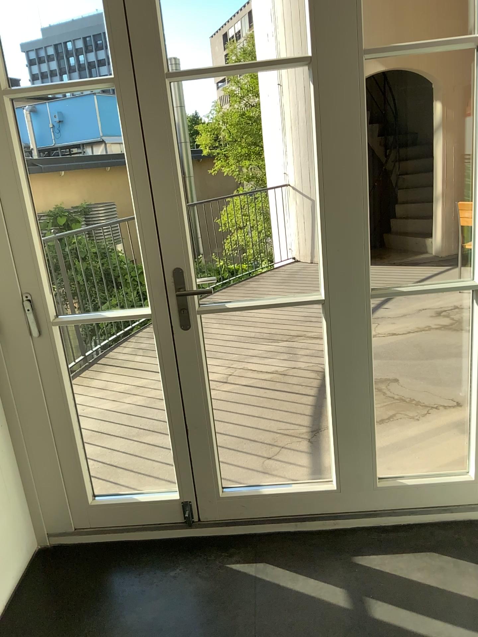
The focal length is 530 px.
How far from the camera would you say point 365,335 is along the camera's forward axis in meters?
1.91

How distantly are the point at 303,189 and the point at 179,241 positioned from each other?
1.52ft

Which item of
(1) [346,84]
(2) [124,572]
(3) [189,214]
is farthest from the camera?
(2) [124,572]

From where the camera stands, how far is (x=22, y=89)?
1724mm

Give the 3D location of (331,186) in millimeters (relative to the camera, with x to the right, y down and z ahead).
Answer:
(303, -432, 1764)

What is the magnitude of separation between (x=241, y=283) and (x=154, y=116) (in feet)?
2.25

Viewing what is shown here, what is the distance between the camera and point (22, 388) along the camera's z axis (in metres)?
2.01

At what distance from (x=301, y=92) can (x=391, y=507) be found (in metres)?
1.59

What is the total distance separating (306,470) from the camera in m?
2.65

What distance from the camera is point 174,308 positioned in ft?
6.26

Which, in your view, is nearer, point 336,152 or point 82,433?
point 336,152

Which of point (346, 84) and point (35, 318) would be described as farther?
point (35, 318)

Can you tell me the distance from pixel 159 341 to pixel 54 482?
751 mm

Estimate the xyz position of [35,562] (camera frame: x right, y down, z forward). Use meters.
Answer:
(-0.82, 0.98, 2.11)

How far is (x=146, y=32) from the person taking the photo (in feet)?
5.45

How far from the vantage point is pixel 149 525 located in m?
2.18

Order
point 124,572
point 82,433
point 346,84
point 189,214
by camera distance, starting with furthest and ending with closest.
point 82,433 > point 124,572 > point 189,214 > point 346,84

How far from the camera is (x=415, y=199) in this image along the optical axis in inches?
166

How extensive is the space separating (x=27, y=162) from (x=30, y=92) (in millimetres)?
821

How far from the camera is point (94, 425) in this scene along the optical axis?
2773 millimetres

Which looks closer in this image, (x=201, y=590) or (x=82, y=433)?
(x=201, y=590)

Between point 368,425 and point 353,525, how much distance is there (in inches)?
17.1

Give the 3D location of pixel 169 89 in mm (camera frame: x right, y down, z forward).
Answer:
(-227, -730, 1706)
